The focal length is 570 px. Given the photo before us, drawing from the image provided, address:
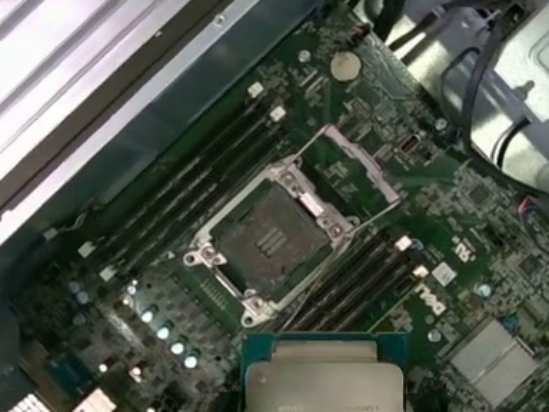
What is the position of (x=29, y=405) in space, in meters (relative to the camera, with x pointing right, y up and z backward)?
(-0.142, -0.116, -0.334)

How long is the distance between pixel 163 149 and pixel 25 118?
106mm

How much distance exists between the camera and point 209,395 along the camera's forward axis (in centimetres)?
38.2

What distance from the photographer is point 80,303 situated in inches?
14.98

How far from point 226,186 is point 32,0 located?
0.19 meters

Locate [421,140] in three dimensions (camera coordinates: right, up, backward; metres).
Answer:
(0.097, 0.043, -0.372)

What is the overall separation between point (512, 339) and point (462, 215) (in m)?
0.09

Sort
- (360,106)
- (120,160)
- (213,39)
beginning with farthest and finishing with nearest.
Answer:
(360,106) → (120,160) → (213,39)

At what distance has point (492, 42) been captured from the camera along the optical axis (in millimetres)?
298

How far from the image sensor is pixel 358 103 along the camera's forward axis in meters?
0.37

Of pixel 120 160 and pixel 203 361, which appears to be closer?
pixel 120 160

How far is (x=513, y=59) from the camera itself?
0.950 ft

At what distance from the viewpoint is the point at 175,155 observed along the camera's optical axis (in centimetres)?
37.4

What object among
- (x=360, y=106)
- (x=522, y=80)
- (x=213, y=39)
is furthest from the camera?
(x=360, y=106)

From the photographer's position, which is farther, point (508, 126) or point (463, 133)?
point (508, 126)

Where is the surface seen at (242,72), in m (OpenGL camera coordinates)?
(-0.021, 0.086, -0.364)

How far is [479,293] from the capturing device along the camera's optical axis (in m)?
0.37

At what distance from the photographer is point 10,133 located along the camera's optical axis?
398 mm

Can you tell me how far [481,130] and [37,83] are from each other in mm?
310

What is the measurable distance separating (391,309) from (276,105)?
155mm

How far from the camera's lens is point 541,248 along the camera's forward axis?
366 millimetres

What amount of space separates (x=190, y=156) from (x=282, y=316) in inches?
4.79
